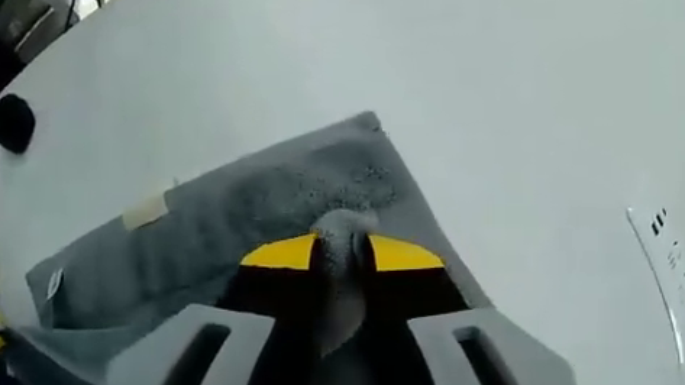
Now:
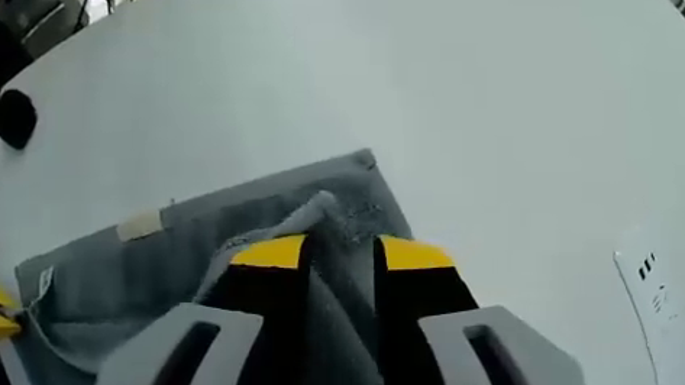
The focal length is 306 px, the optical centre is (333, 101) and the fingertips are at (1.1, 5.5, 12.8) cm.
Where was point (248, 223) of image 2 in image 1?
[255, 196]
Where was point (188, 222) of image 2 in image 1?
[194, 201]
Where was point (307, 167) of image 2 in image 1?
[311, 134]
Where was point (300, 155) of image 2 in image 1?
[302, 124]
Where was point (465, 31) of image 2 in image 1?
out of view
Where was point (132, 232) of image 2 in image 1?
[138, 219]
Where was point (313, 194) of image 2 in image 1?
[319, 160]
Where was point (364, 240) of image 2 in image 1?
[373, 206]
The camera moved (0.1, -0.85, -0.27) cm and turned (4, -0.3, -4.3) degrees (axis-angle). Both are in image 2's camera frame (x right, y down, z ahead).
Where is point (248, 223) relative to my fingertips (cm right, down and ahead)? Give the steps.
Match in image 1: (255, 196)
Lens distortion: small
Without the rotation = (255, 196) rotated by (-4, 0.3, 4.3) degrees = (247, 214)
Shift in y = 214 - 223 = -9 px, too small to triangulate
Depth: about 16.5 cm
Right of the camera: about -5.0 cm
Down from the camera: about 7.2 cm
From the fingertips = (right, down, depth) - fingertips = (-5.0, 7.2, 16.5) - (1.1, 5.5, 12.8) = (-6.1, 1.7, 3.7) cm
If I closed now, would that point be between the fingertips? no
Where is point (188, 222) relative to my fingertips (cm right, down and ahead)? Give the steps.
Match in image 1: (194, 201)
Lens distortion: too large to triangulate
Depth: about 16.6 cm
Right of the camera: about -9.1 cm
Down from the camera: about 7.6 cm
From the fingertips = (right, down, depth) - fingertips = (-9.1, 7.6, 16.6) - (1.1, 5.5, 12.8) = (-10.2, 2.1, 3.8) cm
If I closed now, would that point be between the fingertips? no
